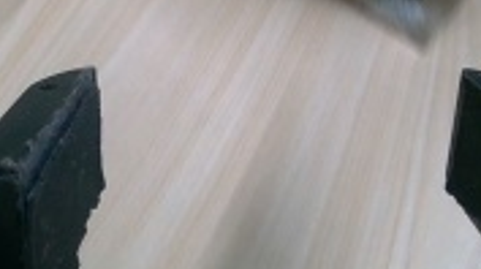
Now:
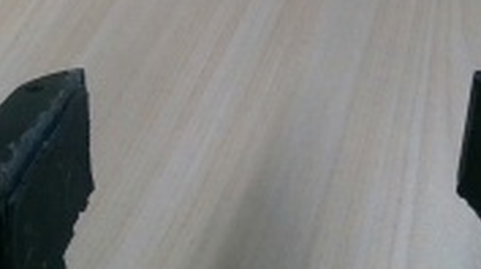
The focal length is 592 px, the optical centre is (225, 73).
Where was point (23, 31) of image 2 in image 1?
[59, 35]
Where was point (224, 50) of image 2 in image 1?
[242, 57]
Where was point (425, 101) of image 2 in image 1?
[430, 110]
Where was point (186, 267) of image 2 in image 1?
[200, 252]
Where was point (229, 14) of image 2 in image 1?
[248, 25]
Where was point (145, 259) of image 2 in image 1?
[163, 243]
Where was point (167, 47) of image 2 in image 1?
[190, 53]
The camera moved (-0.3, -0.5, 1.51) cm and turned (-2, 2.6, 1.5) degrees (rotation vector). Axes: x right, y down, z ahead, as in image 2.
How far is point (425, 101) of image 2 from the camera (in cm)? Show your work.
Match in image 1: (430, 110)
Lens distortion: small
With the camera's turn undone = (430, 110) rotated by (2, -2.6, -1.5) degrees = (401, 84)
Disparity in x = 401 − 425 = -24 px
Pixels from centre = 401 − 225 = 176 px
Depth = (focal length × move right − pixels from centre × move ahead) ÷ disparity = (592 × (-0.3) − 176 × 1.51) ÷ (-24) = (-177.6 − 265.76) ÷ (-24) = -443.36 ÷ (-24) = 18.5 cm
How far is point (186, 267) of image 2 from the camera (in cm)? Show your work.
Match in image 1: (200, 252)
Lens distortion: small
With the camera's turn undone = (200, 252) rotated by (2, -2.6, -1.5) degrees = (178, 231)
Disparity in y = 231 − 267 = -36 px
Pixels from centre = 231 − 73 = 158 px
Depth = (focal length × move down − pixels from centre × move ahead) ÷ disparity = (592 × (-0.5) − 158 × 1.51) ÷ (-36) = (-296 − 238.58) ÷ (-36) = -534.58 ÷ (-36) = 14.8 cm
